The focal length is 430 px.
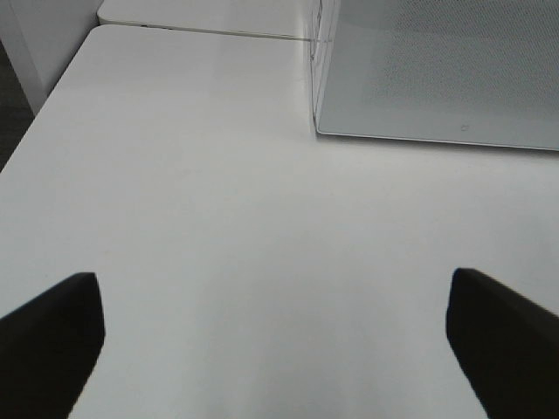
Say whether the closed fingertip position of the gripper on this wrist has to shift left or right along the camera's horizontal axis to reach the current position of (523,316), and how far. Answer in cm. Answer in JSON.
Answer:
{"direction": "right", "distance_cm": 5.2}

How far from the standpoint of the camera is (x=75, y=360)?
105 millimetres

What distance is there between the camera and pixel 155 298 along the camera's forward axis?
0.38 metres

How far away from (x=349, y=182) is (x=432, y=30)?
17.3 cm

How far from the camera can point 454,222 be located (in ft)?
1.49

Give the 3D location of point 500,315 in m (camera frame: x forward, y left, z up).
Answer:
(0.097, -0.050, -0.028)

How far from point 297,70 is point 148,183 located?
11.24 inches

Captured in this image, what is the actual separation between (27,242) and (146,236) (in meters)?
0.11

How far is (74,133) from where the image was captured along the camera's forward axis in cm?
51.7

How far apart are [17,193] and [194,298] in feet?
0.75

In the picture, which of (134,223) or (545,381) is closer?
(545,381)

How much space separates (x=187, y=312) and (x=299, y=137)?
255 millimetres

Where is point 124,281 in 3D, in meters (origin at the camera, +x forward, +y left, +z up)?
(0.391, 0.138, -0.082)

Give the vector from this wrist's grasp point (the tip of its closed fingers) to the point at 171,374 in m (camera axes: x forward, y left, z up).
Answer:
(0.220, 0.083, -0.113)

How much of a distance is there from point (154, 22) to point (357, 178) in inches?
17.23

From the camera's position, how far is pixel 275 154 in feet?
1.68

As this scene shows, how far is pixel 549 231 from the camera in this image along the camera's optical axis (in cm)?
45.2

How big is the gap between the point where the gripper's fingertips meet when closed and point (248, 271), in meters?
0.29

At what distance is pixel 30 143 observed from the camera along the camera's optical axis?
1.647ft

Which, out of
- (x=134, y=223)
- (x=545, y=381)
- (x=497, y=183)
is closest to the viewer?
(x=545, y=381)

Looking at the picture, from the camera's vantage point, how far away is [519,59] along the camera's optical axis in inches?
17.00

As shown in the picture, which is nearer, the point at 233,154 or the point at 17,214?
the point at 17,214

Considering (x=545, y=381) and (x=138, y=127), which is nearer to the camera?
(x=545, y=381)

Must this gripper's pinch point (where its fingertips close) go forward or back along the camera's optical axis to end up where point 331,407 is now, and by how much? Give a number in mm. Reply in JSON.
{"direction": "forward", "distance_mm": 210}

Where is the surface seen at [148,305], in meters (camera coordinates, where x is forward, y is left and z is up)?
(0.377, 0.112, -0.100)

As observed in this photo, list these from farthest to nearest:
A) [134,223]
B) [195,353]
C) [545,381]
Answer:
[134,223] → [195,353] → [545,381]

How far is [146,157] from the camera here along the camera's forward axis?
1.633 feet
